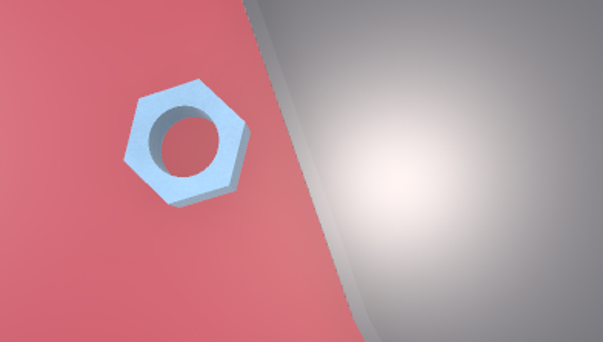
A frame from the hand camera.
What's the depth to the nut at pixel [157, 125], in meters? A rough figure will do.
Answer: Somewhere near 0.26 m.
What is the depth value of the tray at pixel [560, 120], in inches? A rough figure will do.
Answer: 11 in.
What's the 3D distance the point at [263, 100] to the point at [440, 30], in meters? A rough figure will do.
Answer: The distance is about 0.07 m.
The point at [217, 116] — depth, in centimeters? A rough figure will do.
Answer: Maybe 25 cm.
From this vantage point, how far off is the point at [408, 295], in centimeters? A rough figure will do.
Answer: 26 cm from the camera.
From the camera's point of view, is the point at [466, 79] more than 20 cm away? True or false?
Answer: true
